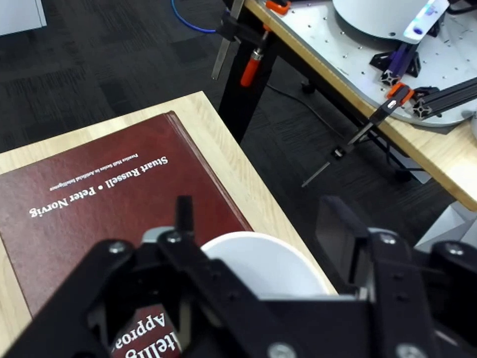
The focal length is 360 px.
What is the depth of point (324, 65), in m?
0.58
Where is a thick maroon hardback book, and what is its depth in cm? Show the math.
Position in the image: (95, 194)
Opposite edges: (6, 249), (210, 168)
Apparent span = sqrt((210 - 6)**2 + (249 - 168)**2) = 219 px
Actual span ~ 19.3 cm
Distance from the camera = focal length * actual span / apparent span = 360 * 19.3 / 219 = 31.7 cm
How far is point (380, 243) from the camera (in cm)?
12.0
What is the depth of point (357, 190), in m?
1.48
